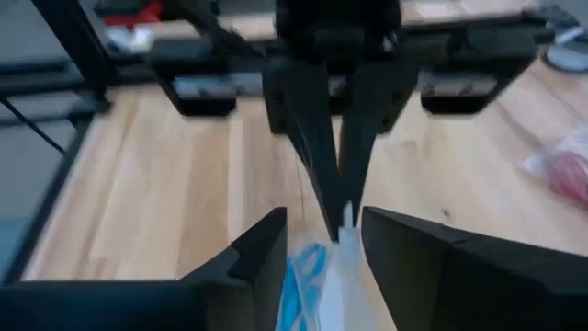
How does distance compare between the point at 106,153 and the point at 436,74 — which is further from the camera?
the point at 106,153

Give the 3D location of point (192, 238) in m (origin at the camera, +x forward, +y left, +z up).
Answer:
(0.286, 0.100, -0.068)

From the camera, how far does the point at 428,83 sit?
0.533 ft

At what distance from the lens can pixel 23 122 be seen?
41.2 centimetres

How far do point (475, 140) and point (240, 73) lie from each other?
31.4 centimetres

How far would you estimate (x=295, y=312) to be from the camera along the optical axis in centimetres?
23.4

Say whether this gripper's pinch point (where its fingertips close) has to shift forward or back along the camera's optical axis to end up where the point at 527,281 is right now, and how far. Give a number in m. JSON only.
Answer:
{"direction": "back", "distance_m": 0.069}

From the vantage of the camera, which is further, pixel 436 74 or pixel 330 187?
pixel 436 74

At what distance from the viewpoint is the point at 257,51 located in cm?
15.0

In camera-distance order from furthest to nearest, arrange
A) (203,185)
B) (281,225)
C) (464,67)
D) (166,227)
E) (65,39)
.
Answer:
(65,39) → (203,185) → (166,227) → (464,67) → (281,225)

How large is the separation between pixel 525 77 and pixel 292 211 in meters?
0.398

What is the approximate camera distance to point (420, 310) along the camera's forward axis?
0.067m

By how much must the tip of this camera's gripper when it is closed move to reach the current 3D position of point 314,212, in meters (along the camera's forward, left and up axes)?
(0.189, -0.008, -0.027)

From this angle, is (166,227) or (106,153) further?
(106,153)

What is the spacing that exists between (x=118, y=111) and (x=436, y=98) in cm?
41.1

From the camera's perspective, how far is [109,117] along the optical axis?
40.7 centimetres

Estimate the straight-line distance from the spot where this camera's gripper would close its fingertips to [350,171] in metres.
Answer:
0.031

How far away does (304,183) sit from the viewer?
0.323 metres

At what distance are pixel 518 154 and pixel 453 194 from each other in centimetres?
10.4

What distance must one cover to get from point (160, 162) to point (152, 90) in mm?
153

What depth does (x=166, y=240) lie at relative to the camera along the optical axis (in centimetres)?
28.7

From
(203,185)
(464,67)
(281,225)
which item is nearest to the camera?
(281,225)

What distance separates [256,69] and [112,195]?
26.2 cm

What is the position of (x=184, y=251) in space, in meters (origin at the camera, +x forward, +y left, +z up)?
(0.278, 0.105, -0.078)

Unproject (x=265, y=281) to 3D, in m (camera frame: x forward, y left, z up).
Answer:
(0.065, 0.007, -0.025)

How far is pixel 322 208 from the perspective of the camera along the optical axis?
0.133 m

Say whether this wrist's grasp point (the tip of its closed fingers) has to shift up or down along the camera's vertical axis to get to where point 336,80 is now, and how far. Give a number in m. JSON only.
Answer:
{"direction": "up", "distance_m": 0.063}
